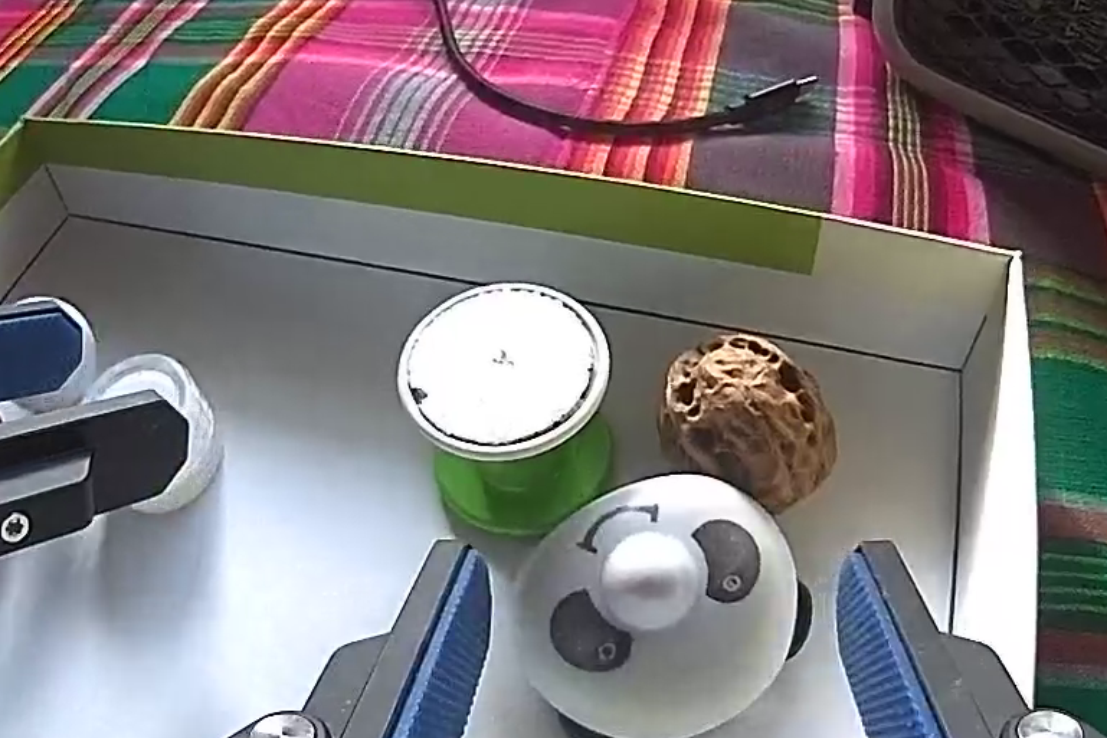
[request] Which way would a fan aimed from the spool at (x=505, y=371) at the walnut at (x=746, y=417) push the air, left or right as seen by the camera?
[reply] Right.
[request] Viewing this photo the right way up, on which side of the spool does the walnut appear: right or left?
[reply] Right.
